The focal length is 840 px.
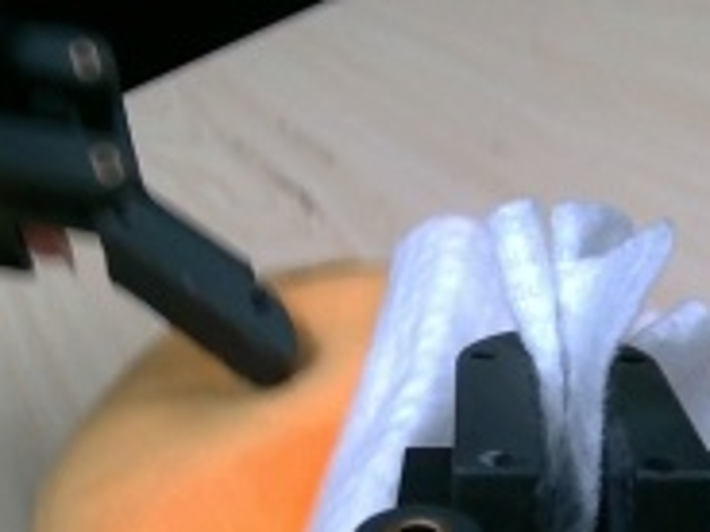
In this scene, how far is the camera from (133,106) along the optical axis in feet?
1.640

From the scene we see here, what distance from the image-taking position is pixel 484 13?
47.8cm

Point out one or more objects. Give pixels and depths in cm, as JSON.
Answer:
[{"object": "white wipe", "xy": [526, 294], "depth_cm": 9.7}]

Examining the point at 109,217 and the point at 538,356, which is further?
the point at 109,217

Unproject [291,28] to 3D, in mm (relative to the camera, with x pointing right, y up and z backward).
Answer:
(-36, 142, -529)

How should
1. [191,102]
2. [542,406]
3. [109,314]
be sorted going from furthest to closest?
[191,102]
[109,314]
[542,406]

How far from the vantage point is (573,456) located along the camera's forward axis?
84 millimetres

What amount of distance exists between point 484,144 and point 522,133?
0.018 meters

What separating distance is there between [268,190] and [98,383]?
0.388 feet

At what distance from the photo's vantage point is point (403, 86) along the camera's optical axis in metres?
0.432

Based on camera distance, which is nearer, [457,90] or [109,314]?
[109,314]

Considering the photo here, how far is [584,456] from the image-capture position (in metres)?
0.084

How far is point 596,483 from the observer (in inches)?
3.21

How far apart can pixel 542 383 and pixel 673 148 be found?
272 mm

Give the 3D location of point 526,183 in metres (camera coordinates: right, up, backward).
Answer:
(0.070, 0.034, -0.339)

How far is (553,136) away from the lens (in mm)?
361

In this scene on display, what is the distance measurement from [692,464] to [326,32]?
0.470m

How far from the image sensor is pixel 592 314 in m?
0.096
